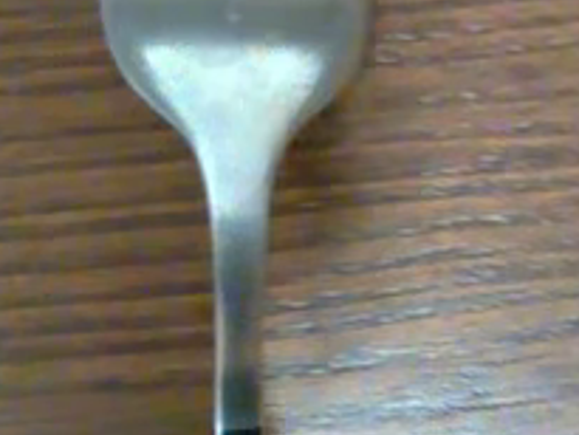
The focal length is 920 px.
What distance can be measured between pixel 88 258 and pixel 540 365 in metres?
0.048

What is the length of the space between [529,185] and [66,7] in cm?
4.8

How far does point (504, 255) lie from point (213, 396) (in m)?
0.033

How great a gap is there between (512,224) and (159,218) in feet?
0.115

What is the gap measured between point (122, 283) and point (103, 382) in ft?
0.035

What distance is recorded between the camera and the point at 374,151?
90 millimetres

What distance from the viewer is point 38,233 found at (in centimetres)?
8.8

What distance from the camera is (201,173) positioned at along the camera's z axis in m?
0.089

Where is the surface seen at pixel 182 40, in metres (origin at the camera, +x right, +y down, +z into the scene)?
(-0.010, -0.016, 0.083)

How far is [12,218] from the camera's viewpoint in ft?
0.286

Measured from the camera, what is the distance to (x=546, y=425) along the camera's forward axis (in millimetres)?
98

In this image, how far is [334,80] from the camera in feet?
0.283

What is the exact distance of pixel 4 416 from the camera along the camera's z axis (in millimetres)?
90

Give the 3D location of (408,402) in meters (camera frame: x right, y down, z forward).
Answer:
(0.012, 0.019, 0.095)

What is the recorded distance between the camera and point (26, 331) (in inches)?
3.51

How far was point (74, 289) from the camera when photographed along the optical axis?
0.292ft

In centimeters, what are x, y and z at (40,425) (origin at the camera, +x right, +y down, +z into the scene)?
(-2.5, 2.1, 9.1)
